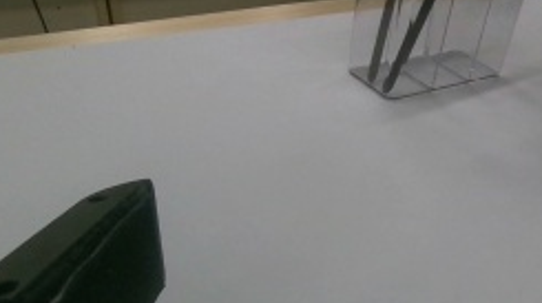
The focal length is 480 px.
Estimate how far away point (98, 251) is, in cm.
7.1
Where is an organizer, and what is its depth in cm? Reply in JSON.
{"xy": [436, 23], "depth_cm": 33.6}
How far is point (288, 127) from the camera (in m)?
0.315
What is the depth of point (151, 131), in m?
0.294
